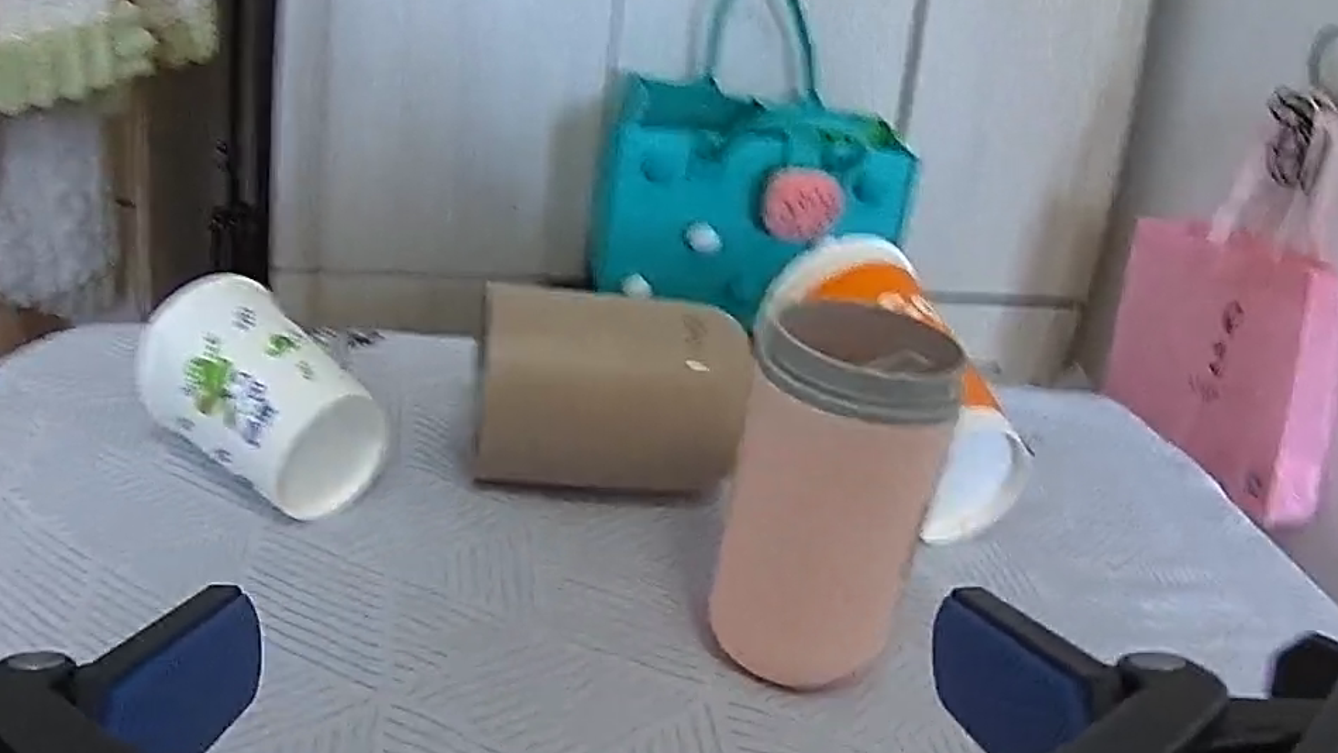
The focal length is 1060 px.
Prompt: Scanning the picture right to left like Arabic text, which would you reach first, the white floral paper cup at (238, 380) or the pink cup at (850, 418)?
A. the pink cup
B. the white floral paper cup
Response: A.

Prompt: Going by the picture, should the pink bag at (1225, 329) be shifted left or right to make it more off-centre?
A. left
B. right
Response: B.

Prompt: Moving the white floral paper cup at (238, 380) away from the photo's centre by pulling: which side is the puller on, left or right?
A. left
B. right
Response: A.

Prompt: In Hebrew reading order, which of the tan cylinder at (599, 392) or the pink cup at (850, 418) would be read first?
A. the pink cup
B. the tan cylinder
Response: A.

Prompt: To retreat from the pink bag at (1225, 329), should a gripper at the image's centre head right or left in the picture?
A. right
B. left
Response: B.

